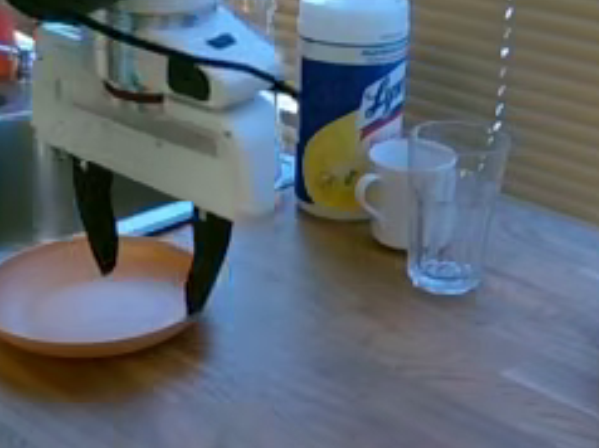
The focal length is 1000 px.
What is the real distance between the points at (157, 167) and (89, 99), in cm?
6.8
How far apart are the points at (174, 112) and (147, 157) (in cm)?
5.0
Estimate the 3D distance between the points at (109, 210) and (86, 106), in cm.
8.5
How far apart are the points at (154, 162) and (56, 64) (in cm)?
9.7
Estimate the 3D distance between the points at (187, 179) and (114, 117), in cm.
6.8
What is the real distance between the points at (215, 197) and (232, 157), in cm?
3.7
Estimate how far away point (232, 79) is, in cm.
58.2
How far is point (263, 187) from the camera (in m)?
0.625
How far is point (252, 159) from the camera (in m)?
0.607
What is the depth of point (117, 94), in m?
0.632
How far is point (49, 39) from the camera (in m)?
0.674
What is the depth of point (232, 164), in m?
0.618
